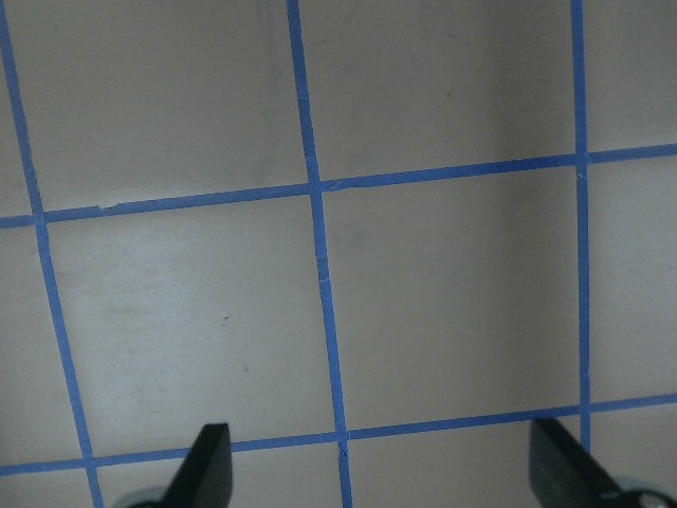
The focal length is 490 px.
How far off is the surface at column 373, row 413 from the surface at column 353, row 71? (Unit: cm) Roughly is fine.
Roughly 31 centimeters in a straight line.
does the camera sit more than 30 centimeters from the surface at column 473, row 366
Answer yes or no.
Yes.
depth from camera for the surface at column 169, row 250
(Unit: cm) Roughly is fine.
Roughly 44 centimeters.
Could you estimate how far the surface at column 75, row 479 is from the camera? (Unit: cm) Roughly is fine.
About 48 centimeters from the camera.
